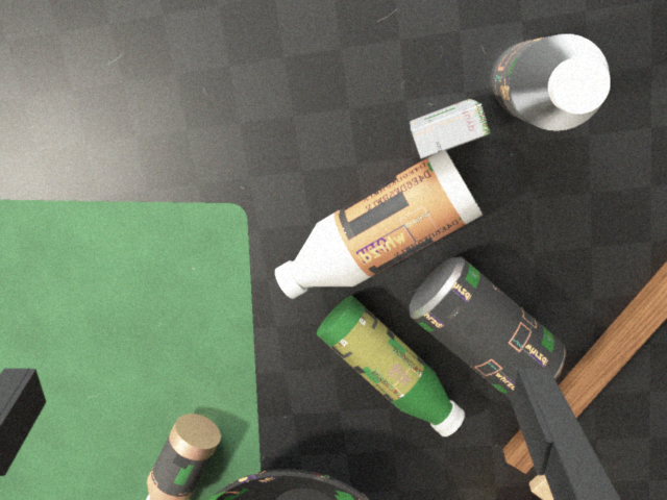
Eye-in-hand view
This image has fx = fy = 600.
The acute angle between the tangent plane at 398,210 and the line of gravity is 69°.
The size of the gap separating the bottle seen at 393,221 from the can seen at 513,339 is 2.3 cm.
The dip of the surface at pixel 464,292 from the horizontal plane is 34°.
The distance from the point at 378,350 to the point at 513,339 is 11.2 cm.
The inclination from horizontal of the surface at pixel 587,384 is 0°.
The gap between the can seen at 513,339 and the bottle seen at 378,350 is 2.8 cm.
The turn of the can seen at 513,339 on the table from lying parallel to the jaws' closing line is 39°.
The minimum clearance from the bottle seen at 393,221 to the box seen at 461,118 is 0.5 cm.
